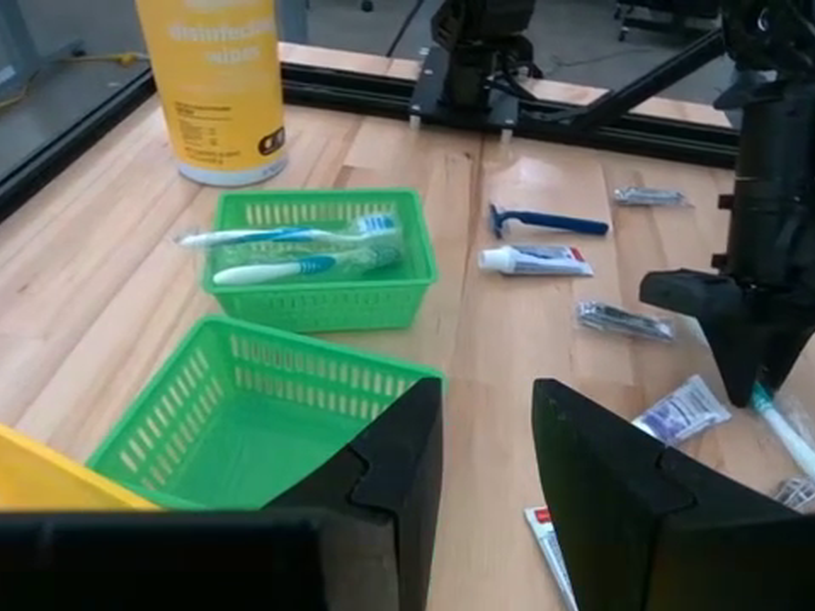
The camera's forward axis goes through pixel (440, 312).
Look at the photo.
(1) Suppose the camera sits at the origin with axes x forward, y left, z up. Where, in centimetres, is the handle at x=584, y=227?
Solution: [51.7, -13.5, 7.9]
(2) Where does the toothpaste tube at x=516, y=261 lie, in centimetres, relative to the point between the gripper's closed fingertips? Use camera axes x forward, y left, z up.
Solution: [34.9, -5.3, 6.1]
